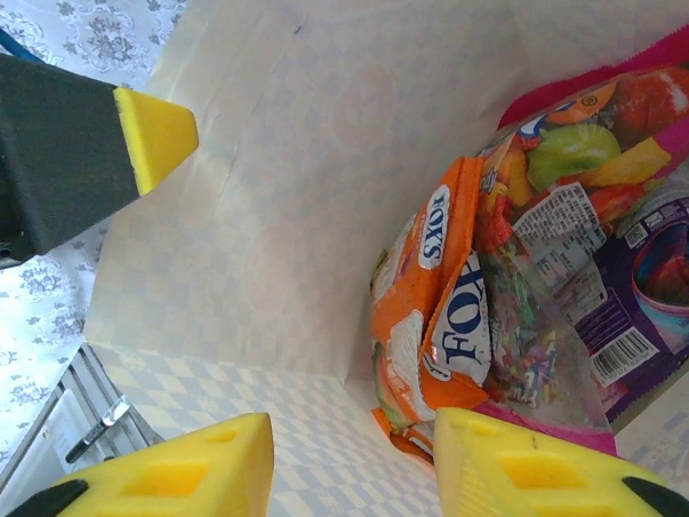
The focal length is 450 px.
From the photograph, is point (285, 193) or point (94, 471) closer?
point (94, 471)

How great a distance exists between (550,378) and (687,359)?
0.097m

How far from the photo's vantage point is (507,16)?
277 mm

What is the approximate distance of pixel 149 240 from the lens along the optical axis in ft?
0.635

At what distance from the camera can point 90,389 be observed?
603 mm

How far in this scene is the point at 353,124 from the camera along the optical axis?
28.1 cm

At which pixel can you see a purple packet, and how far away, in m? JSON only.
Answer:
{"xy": [667, 285], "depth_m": 0.226}

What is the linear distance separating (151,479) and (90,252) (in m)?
0.590

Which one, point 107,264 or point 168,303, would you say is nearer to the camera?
point 107,264

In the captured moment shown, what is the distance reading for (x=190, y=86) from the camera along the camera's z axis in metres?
0.203

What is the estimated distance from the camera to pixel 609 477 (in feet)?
0.203

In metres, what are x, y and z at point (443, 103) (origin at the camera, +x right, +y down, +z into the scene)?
(0.069, -0.108, 0.310)

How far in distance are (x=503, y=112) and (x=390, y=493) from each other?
0.292m

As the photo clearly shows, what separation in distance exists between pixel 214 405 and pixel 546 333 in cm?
15.1

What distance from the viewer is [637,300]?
0.237 meters

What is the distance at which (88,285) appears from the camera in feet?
1.967

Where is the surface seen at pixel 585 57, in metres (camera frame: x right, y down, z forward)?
(0.146, -0.122, 0.268)

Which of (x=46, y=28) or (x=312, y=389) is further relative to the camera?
(x=46, y=28)

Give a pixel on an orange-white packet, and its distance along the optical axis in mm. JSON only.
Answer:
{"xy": [439, 319], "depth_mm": 203}
